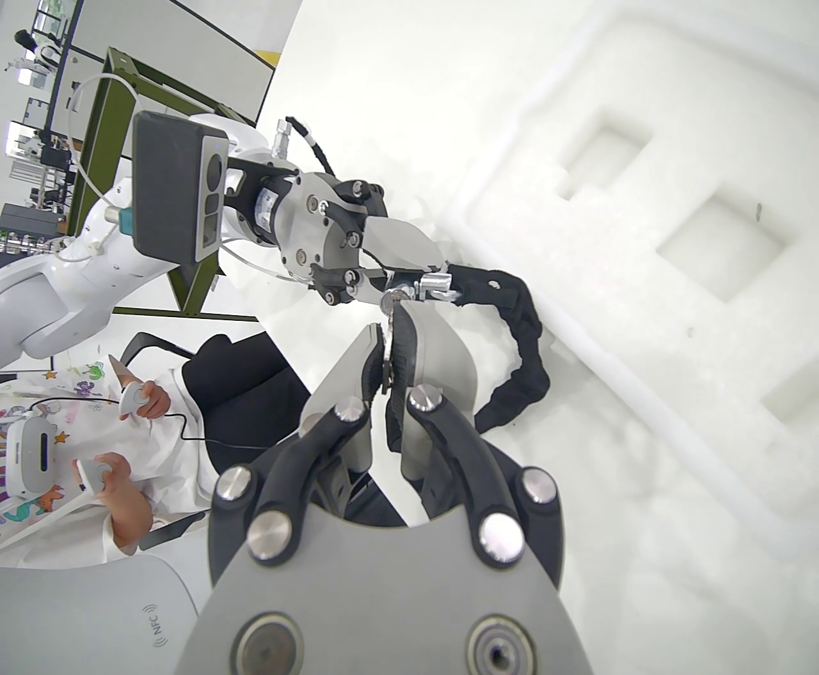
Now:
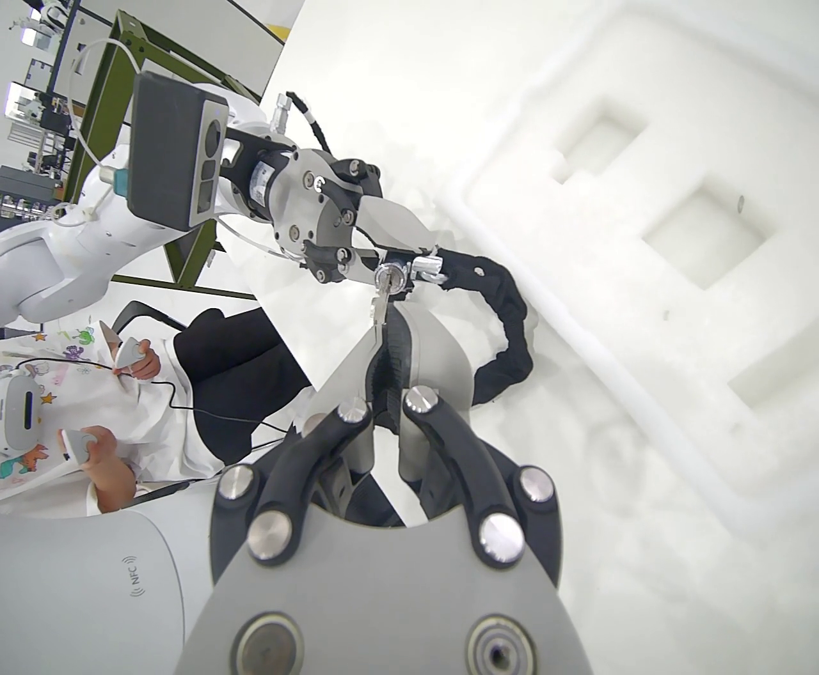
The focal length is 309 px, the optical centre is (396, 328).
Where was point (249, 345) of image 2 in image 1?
[256, 370]
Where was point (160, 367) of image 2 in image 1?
[170, 401]
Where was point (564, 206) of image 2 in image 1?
[572, 222]
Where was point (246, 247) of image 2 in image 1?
[250, 272]
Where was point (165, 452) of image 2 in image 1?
[178, 484]
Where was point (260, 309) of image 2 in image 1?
[264, 333]
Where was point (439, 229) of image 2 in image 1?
[443, 249]
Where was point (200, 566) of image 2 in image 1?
hidden
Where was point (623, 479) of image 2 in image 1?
[654, 501]
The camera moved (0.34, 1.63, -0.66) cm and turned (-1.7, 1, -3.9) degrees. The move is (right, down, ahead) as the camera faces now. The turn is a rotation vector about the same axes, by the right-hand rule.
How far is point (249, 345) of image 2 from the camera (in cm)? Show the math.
Same point in image 1: (256, 370)
Lens distortion: small
Without the rotation = (256, 370) rotated by (1.7, -1, 3.9) degrees = (248, 351)
Shift in y = 351 - 345 = 6 px, too small to triangulate
Estimated depth ≈ 78.7 cm
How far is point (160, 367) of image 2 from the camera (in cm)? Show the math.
Same point in image 1: (170, 401)
Lens distortion: small
Without the rotation = (170, 401) rotated by (1.7, -1, 3.9) degrees = (159, 376)
Shift in y = 376 - 367 = 9 px, too small to triangulate
Estimated depth ≈ 76.1 cm
